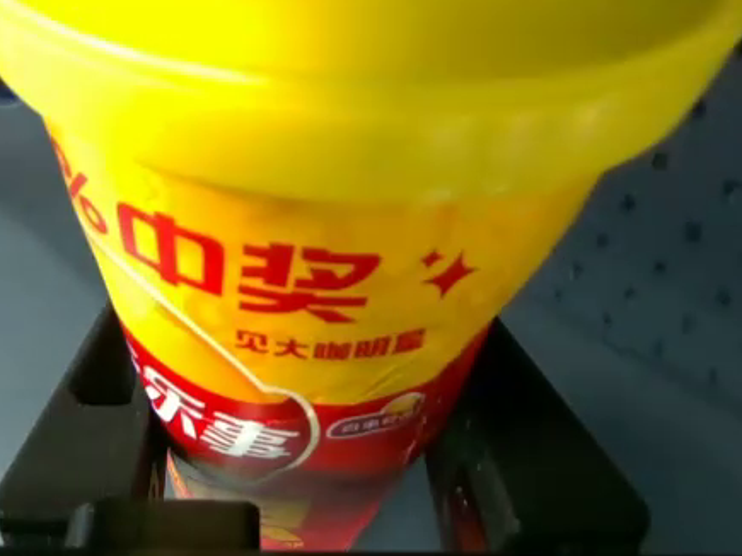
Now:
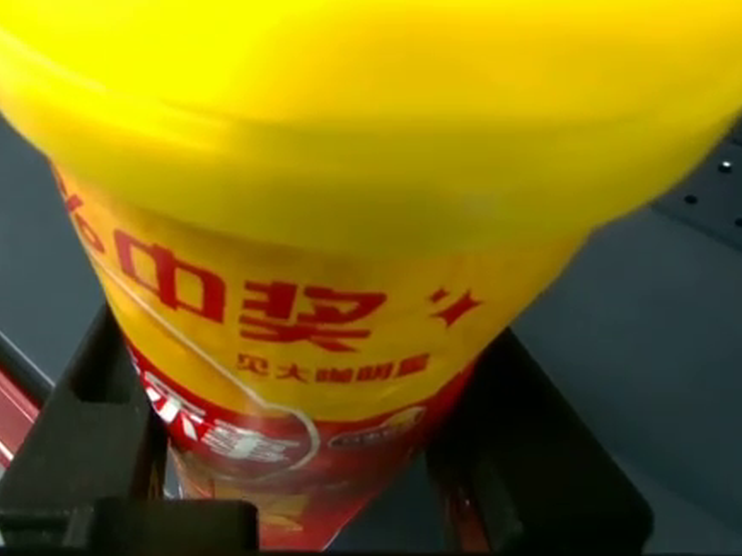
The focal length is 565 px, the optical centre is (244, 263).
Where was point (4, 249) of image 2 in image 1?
out of view
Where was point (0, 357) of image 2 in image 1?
out of view
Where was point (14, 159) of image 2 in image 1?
out of view
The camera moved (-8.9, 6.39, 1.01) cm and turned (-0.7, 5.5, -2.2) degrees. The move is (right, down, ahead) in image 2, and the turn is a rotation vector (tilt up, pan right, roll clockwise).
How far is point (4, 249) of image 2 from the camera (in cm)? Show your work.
Match in image 1: out of view, so can't triangulate
Depth ≈ 26.9 cm
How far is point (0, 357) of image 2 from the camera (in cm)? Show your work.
Match in image 1: out of view, so can't triangulate
Depth ≈ 24.6 cm
